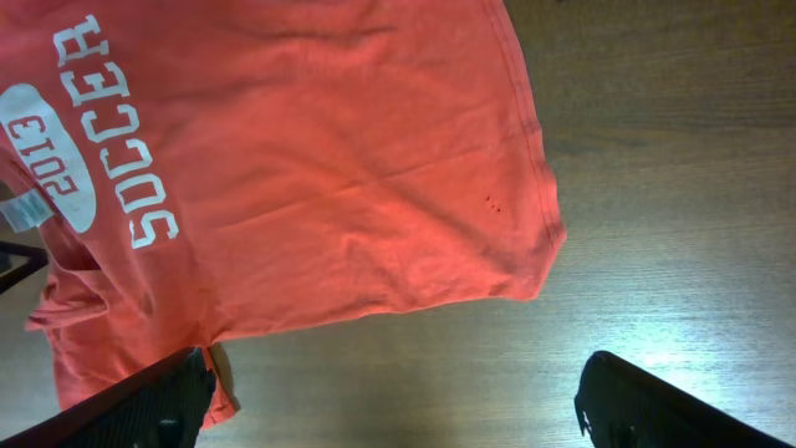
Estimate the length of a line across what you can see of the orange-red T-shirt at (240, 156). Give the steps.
Real size ≈ 44.7 cm
Opposite edges: (48, 201), (529, 89)
Apparent size = sqrt((529 - 48)^2 + (201 - 89)^2) = 494 px
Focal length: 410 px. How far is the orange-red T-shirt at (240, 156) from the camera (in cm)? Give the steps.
Distance from the camera = focal length * real size / apparent size = 410 * 44.7 / 494 = 37.1 cm
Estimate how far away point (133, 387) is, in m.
0.071
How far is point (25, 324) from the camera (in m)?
0.427
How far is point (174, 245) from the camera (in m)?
0.396
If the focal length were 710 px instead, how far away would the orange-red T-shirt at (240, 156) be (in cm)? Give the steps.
Distance from the camera = focal length * real size / apparent size = 710 * 44.7 / 494 = 64.2 cm
